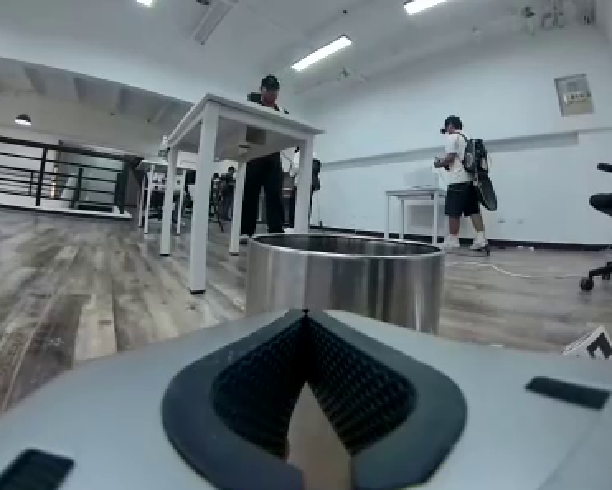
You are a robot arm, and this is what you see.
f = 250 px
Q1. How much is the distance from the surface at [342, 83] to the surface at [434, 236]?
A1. roughly 11.9ft

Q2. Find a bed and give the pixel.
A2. no bed visible

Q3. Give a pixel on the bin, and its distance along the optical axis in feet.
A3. [343, 279], 0.7ft

